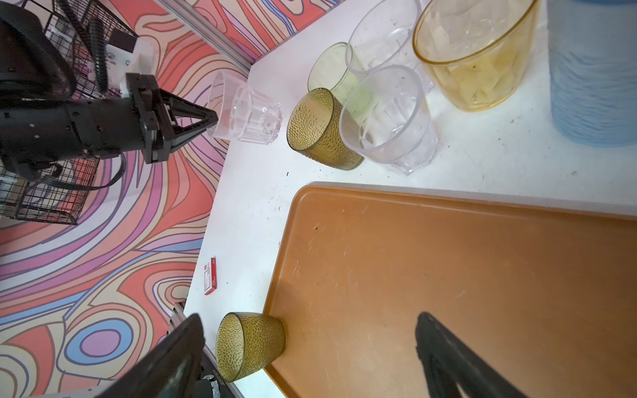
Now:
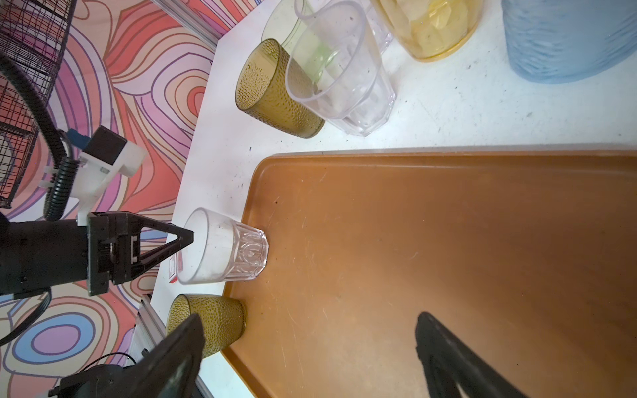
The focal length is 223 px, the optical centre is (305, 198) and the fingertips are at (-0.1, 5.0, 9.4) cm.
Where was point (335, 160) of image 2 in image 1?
[377, 195]
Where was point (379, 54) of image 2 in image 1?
[427, 107]
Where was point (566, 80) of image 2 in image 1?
[610, 144]
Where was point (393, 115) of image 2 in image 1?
[436, 158]
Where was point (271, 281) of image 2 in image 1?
[312, 304]
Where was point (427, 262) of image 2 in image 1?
[474, 302]
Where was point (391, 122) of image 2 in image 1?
[434, 165]
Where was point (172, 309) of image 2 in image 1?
[221, 326]
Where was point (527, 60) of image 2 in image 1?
[572, 122]
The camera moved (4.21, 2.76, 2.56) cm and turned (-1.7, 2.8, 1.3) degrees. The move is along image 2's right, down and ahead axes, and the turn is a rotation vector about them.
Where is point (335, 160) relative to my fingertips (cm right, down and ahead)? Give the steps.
Same point in image 1: (377, 195)
Lens distortion: small
Corrected for the turn = (377, 195) rotated by (1.7, -2.8, -1.3) degrees = (365, 187)
Parallax in x = 365 - 335 = 30 px
Pixels from centre = 365 - 305 = 60 px
Depth = (focal length · move right - pixels from centre · move ahead) / parallax = (223 · 4.21 - 60 · 2.56) / 30 = (938.83 - 153.6) / 30 = 785.23 / 30 = 26.2 cm
Right of the camera ≈ 3.5 cm
Down from the camera ≈ -4.2 cm
Offset = (right, down, depth) - fingertips = (3.5, -4.2, 26.2) - (-0.1, 5.0, 9.4) = (3.6, -9.2, 16.8) cm
Would the fingertips close on that exact spot? no
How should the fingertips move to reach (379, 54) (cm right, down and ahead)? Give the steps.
Same point in image 1: (427, 107)
Lens distortion: small
Corrected for the turn = (427, 107) rotated by (1.7, -2.8, -1.3) degrees = (413, 99)
Parallax in y = 99 - 54 = 45 px
Pixels from centre = 99 - 198 = -99 px
Depth = (focal length · move down - pixels from centre · move ahead) / parallax = (223 · 2.76 - (-99) · 2.56) / 45 = (615.48 - (-253.44)) / 45 = 868.92 / 45 = 19.3 cm
Right of the camera ≈ 6.5 cm
Down from the camera ≈ -11.6 cm
Offset = (right, down, depth) - fingertips = (6.5, -11.6, 19.3) - (-0.1, 5.0, 9.4) = (6.6, -16.6, 9.9) cm
Would the fingertips close on that exact spot? no
